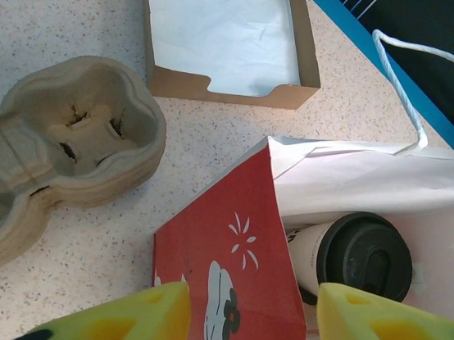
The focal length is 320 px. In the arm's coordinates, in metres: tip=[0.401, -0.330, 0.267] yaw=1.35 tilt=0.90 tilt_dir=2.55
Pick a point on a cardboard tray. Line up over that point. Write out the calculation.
Cardboard tray: at (233, 43)
Going straight down, the gripper lands at: (210, 297)
Offset right in the image ≈ 0.069 m
Offset up in the image ≈ 0.311 m
Image right, in the arm's axes = (cos(yaw), sin(yaw)) = (cos(1.35), sin(1.35)) = (0.219, 0.976)
Image up, in the arm's axes = (-sin(yaw), cos(yaw)) = (-0.976, 0.219)
Move = offset right × image right + offset up × image up = 0.069 × (0.219, 0.976) + 0.311 × (-0.976, 0.219) = (-0.288, 0.135) m
New position = tip + move = (0.401, -0.330) + (-0.288, 0.135) = (0.113, -0.195) m
Distance to move = √((-0.288)² + 0.135²) = 0.318 m
Lined up before the move (within 0.02 m)? 0.318 ≥ 0.02, so no
